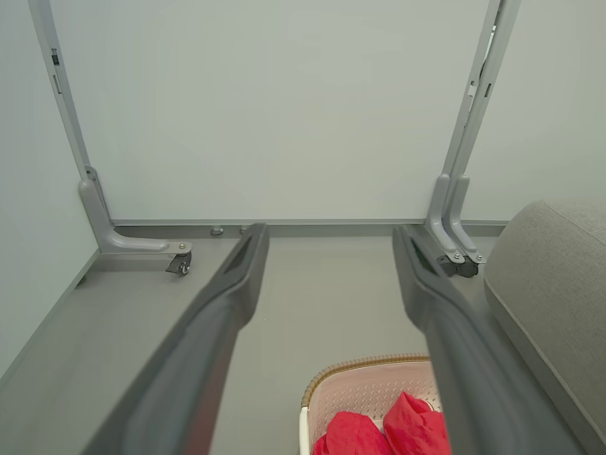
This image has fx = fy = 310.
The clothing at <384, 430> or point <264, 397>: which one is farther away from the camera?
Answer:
point <264, 397>
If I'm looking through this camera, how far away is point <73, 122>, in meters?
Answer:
0.704 m
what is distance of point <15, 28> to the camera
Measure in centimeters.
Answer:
48.1 cm
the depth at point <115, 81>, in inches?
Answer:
27.2 in
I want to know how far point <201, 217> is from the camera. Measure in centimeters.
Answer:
90.1 cm
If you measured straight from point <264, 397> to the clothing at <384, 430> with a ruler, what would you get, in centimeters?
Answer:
21.7 cm
